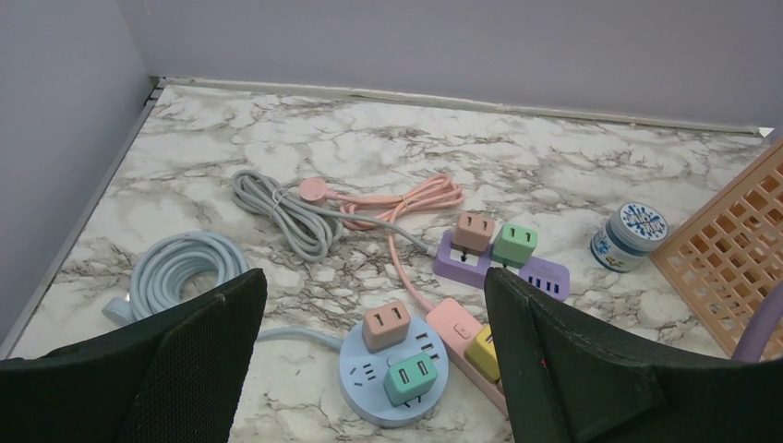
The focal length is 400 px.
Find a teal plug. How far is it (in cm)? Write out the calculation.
Position in the image: (412, 376)
Endpoints: (385, 390), (435, 367)
Size in pixels = √((435 − 385)² + (390 − 367)²) = 55 px
Physical size ≈ 4.8 cm
Distance from the camera = focal length × physical size ÷ size in pixels = 400 × 4.8 ÷ 55 = 34.9 cm
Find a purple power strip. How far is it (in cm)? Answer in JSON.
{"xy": [542, 272], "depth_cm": 47.3}
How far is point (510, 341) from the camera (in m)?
0.121
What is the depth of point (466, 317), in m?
0.430
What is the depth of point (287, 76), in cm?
69.4
